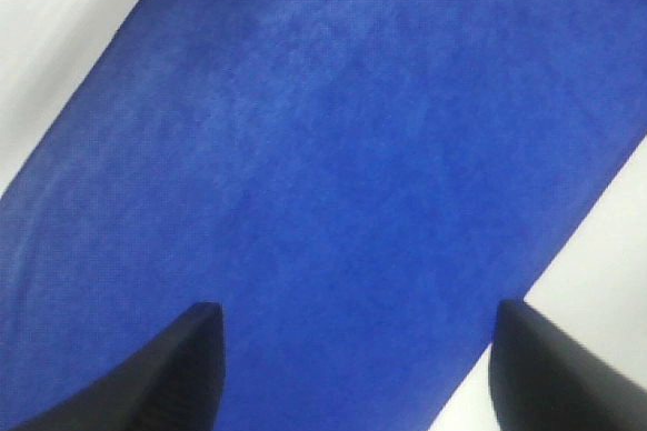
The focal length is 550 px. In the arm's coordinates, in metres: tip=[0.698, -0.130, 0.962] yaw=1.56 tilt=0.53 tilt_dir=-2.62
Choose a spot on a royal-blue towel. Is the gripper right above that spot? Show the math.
Royal-blue towel: at (347, 147)
Going straight down, the gripper lands at: (454, 279)
Gap right in the picture: about -0.066 m
Gap up in the picture: about 0.084 m
Picture right, in the arm's axes = (cos(yaw), sin(yaw)) = (cos(1.56), sin(1.56)) = (0.011, 1.000)
Picture up, in the arm's axes = (-sin(yaw), cos(yaw)) = (-1.000, 0.011)
Move = gap right * picture right + gap up * picture up = -0.066 * (0.011, 1.000) + 0.084 * (-1.000, 0.011) = (-0.085, -0.065) m
Goal = tip + move = (0.698, -0.130) + (-0.085, -0.065) = (0.613, -0.195) m
Distance to move = sqrt((-0.085)^2 + (-0.065)^2) = 0.107 m
Lined up (within 0.02 m)? 0.107 >= 0.02, so no
